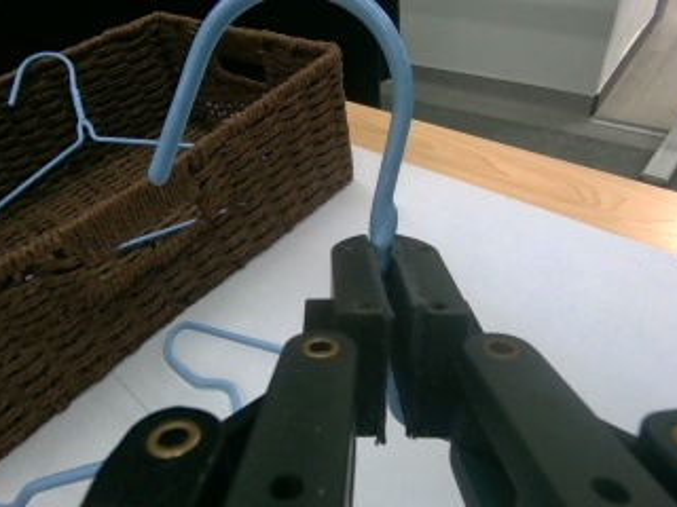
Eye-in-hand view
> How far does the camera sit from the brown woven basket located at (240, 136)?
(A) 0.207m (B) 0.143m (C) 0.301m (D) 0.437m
(C)
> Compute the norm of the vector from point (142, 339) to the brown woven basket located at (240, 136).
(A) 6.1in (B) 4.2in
(A)
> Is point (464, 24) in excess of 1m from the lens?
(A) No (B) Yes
(B)
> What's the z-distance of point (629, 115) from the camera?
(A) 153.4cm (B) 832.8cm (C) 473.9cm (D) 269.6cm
(A)
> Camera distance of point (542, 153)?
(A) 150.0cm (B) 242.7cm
(A)
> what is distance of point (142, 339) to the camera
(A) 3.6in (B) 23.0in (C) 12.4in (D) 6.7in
(C)
